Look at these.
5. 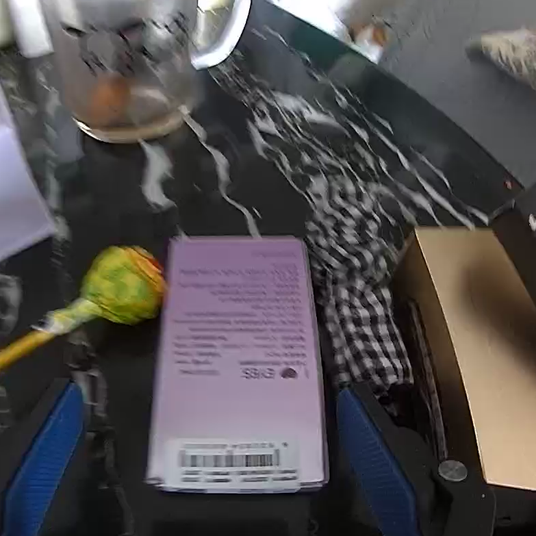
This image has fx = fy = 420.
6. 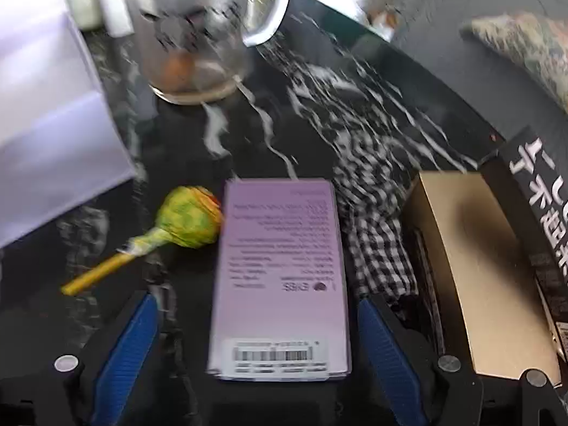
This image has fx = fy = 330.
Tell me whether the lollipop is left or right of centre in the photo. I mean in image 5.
Left.

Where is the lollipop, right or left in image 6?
Left.

